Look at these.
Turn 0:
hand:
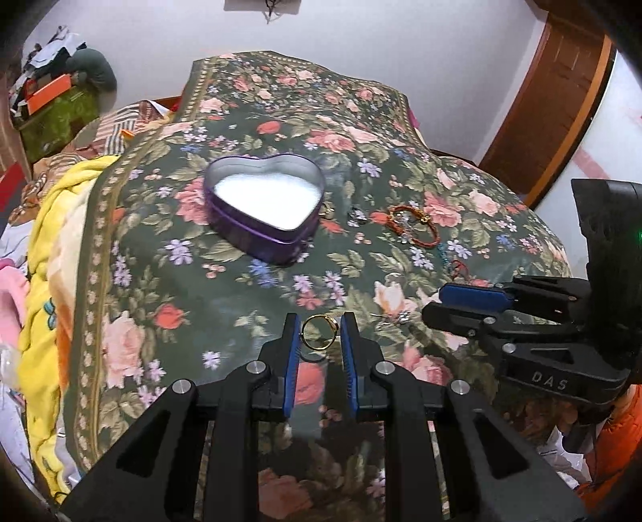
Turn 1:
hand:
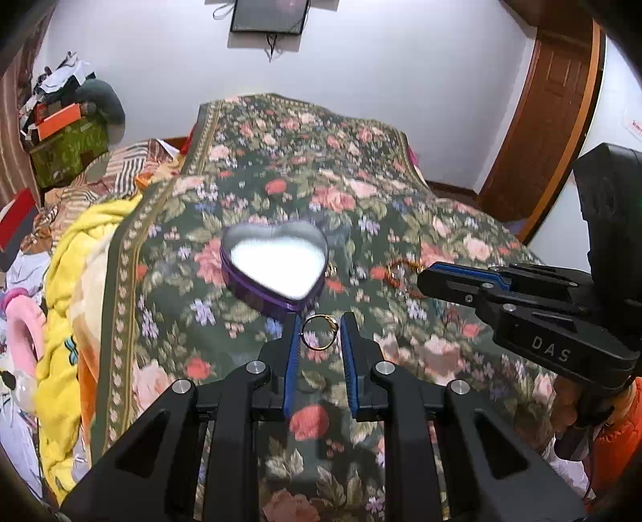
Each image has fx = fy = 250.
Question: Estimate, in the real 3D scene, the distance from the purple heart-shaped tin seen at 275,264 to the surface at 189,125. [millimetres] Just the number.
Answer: 1500

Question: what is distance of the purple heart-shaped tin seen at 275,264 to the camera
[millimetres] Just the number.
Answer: 213

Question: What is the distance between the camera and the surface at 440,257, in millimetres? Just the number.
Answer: 303

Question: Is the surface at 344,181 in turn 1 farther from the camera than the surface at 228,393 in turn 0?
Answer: Yes.

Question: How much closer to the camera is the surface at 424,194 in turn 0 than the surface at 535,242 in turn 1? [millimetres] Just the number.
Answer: 696

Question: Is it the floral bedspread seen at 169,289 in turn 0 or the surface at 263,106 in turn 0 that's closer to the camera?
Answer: floral bedspread seen at 169,289 in turn 0

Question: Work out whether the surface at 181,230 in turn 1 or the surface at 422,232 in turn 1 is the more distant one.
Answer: surface at 422,232 in turn 1

